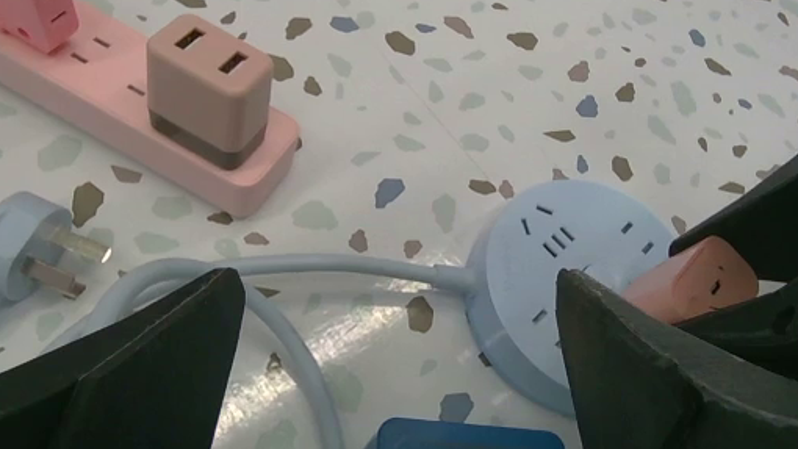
How much further along its pointing direction must the tool tip go to reach the level of the pink adapter at (2, 11) in cm? Round it. Answer in JSON.
Answer:
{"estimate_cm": 13}
Lateral offset direction of the pink adapter at (2, 11) relative to the TCP: left or right? Answer in JSON.
Answer:
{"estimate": "left"}
